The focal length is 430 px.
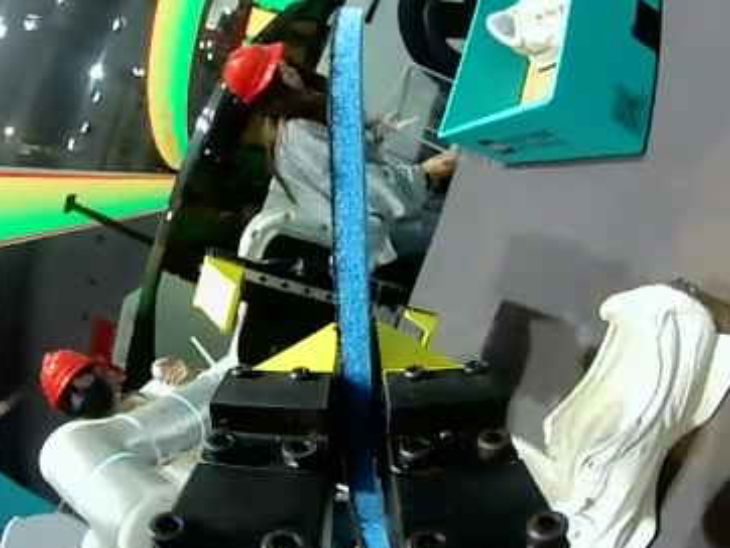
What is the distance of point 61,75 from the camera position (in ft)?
15.021

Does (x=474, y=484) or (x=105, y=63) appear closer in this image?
(x=474, y=484)

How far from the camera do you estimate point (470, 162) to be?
911mm

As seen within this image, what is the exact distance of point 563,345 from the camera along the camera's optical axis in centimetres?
45.8

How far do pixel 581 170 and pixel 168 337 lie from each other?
112.64 inches

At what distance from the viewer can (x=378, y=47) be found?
2453 mm

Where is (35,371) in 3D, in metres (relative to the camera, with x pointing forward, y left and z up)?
(5.998, 5.862, -2.214)

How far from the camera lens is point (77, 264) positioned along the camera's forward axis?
19.508 feet

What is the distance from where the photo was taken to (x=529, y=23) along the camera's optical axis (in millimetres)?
510

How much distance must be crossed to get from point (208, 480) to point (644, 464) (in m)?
0.294

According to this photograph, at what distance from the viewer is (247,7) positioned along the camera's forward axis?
5.433m

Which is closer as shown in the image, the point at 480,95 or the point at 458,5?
the point at 480,95

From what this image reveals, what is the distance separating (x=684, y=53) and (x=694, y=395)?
0.349m

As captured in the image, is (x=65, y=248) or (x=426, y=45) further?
(x=65, y=248)

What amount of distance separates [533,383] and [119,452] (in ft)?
1.692

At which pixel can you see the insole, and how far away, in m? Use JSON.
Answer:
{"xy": [349, 212], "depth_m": 0.099}

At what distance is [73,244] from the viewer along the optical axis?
587.5 cm

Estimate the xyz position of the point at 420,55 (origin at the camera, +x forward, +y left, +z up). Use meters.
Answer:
(2.515, -0.373, 1.413)

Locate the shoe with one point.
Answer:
(632, 416)
